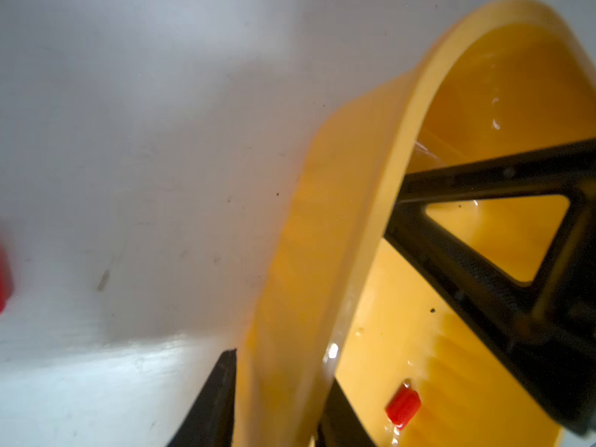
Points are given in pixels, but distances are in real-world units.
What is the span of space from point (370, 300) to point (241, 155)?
0.10 m

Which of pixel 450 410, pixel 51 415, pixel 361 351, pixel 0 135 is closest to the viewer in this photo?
pixel 0 135

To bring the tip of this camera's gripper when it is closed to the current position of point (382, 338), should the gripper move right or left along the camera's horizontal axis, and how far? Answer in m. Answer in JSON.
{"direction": "right", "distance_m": 0.060}

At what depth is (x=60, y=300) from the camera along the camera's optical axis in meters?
0.08

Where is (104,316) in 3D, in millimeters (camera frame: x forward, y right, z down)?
(90, -75, 34)

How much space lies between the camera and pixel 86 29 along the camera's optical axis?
0.07m

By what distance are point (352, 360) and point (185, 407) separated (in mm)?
91

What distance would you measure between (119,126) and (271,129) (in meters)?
0.06

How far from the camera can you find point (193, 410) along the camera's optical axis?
6.5 cm

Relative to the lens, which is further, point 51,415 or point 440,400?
point 440,400

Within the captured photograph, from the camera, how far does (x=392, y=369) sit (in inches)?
6.53

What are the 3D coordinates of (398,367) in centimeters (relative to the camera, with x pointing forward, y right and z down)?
(16.8, 6.3, 8.6)

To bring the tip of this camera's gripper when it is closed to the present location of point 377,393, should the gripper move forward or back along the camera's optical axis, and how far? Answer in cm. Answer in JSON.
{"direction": "forward", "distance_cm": 6.6}

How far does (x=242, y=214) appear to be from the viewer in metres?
0.11

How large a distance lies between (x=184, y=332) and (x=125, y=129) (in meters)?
0.08

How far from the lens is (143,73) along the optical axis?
0.266ft

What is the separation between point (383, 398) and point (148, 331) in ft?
0.48

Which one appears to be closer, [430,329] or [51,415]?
[51,415]

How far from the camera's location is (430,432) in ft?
0.58

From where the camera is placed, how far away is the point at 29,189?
72 mm

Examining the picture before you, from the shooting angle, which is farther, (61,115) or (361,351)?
(361,351)

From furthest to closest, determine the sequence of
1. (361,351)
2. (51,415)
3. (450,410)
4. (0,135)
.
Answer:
1. (450,410)
2. (361,351)
3. (51,415)
4. (0,135)

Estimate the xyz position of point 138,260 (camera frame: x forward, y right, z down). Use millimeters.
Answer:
(92, -63, 13)

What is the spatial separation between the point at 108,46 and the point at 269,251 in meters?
0.09

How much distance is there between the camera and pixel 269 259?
0.387 feet

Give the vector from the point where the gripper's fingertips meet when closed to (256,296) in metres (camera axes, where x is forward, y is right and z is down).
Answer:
(0.024, -0.011, -0.016)

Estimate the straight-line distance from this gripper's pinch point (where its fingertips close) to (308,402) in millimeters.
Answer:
35
